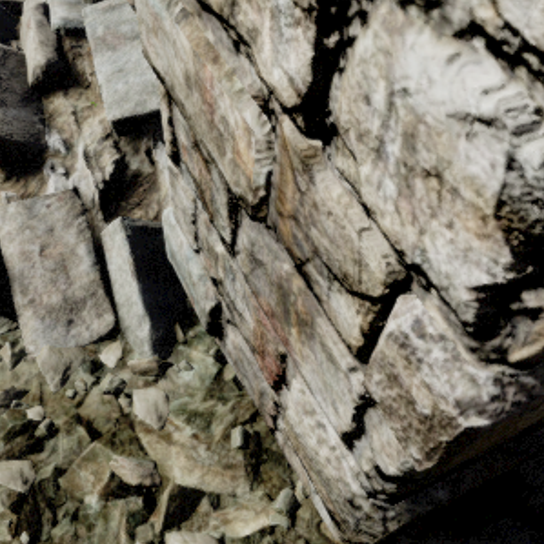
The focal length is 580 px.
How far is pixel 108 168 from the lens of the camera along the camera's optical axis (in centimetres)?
263

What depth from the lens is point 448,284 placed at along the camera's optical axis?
31.5 inches

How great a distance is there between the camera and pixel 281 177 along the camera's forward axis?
1.16m

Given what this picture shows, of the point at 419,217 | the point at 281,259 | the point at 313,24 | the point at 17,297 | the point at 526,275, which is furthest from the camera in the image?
the point at 17,297

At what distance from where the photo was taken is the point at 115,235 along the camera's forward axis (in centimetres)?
241

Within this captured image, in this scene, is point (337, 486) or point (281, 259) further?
point (337, 486)

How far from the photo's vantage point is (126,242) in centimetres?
237

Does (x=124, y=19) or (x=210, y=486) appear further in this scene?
(x=124, y=19)

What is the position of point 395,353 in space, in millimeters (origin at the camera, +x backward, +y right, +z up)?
(-937, 189, -132)

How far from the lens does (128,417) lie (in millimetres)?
2041

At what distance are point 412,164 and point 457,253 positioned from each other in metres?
0.13

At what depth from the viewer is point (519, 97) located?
0.60 meters

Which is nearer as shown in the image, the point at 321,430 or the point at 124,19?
the point at 321,430

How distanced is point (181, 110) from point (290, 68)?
601 millimetres

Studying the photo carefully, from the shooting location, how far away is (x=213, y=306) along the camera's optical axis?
2.06 meters

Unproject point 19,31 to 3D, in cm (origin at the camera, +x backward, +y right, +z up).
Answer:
(-335, -149, 140)

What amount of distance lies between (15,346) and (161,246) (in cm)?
74

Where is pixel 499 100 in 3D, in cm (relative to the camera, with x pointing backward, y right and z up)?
(-62, 22, 17)

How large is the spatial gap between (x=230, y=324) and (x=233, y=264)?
37 centimetres

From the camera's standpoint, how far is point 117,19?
112 inches

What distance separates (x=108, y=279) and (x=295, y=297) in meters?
1.38

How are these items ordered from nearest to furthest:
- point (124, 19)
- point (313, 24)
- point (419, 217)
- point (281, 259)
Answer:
point (419, 217), point (313, 24), point (281, 259), point (124, 19)

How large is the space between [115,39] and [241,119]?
1.95m
